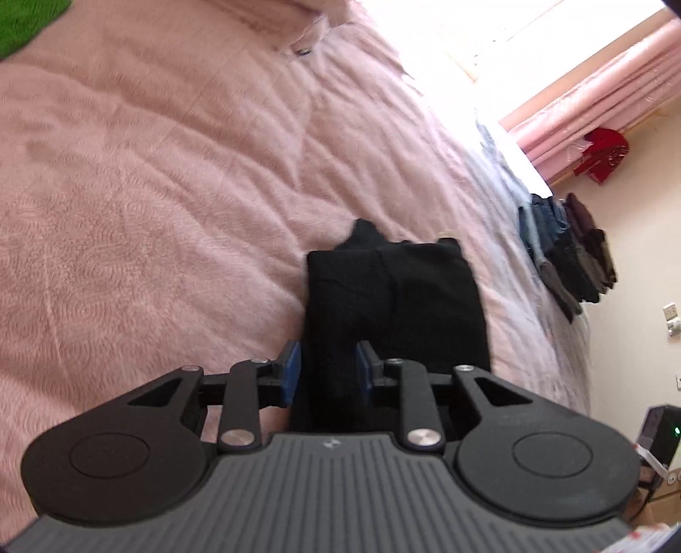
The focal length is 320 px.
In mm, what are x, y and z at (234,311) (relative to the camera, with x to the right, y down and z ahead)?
(-71, 28, 221)

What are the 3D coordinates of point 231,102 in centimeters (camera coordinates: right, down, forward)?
(-11.6, -19.6, 31.5)

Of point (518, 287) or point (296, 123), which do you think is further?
point (518, 287)

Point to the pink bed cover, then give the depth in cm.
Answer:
(149, 212), 20.1 cm

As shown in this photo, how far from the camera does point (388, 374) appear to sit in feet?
0.33

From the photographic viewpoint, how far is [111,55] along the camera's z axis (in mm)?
233

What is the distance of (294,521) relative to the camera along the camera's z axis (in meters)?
0.04

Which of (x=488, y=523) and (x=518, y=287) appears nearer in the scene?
(x=488, y=523)

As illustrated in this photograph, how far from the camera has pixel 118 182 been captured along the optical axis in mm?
193

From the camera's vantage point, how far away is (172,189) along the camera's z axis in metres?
0.23

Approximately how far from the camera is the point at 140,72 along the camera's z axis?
0.25 meters

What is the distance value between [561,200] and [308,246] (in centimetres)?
85.5

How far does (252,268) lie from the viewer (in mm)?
252

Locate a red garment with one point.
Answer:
(602, 155)

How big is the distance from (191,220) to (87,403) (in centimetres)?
15.4

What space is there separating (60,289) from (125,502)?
6.67 inches

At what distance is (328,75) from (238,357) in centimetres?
50.4

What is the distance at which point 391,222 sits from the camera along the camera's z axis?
0.41m

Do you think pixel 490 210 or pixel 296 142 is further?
pixel 490 210

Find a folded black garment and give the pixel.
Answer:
(395, 297)
